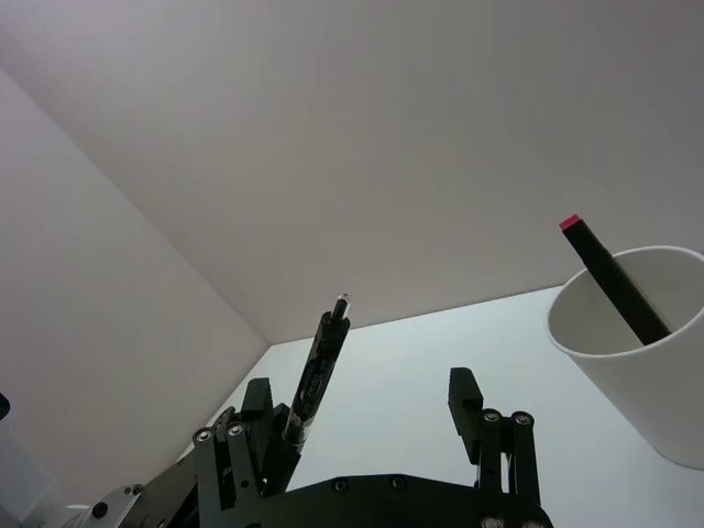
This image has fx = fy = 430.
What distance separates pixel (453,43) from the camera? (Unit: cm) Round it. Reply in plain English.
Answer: It's roughly 36 cm from the lens.
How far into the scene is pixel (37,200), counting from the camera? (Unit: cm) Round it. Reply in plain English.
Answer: That's 75 cm.
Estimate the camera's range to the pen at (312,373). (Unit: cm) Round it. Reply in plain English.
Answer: That's 17 cm.
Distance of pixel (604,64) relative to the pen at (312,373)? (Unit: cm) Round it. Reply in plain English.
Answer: Straight line: 31 cm.
